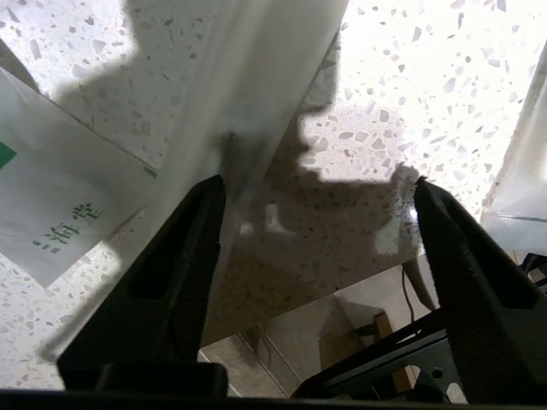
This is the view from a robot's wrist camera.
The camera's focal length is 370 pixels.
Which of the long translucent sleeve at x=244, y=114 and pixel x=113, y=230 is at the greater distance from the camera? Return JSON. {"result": "pixel x=113, y=230"}
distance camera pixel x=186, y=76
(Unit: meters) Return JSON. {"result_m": 0.125}
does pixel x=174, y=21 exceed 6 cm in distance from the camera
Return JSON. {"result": true}
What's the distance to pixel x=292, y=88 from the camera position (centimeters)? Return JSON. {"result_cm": 12.6}
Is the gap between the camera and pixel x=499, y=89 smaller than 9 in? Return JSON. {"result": true}
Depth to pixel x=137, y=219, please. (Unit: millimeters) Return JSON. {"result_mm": 149}
